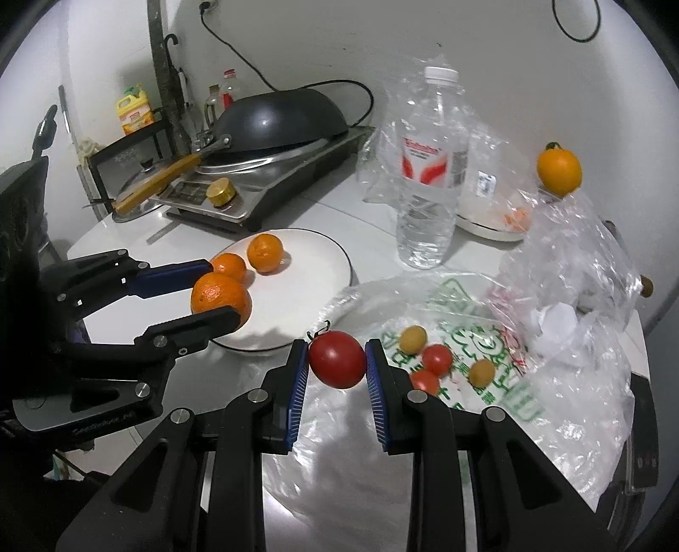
Prompt: What is the depth value of the red tomato at <338, 360>? Roughly is fine.
Response: 4 inches

Prompt: What's the range from the camera to pixel <530, 310>? Roughly is fine.
Response: 7 inches

Prompt: From this vantage point, how far off is pixel <512, 99>? Roughly is fine.
Response: 13 inches

Prompt: By how much does the camera's distance to pixel <475, 240> exceed its distance to pixel <499, 412>? Roughly is fine.
Response: 11 inches

Prompt: Distance, pixel <242, 93> to the printed plastic bag at <466, 297>? Roughly is fine.
Response: 29 inches

Prompt: Quick one: depth of the printed plastic bag at <466, 297>? Roughly is fine.
Response: 9 inches

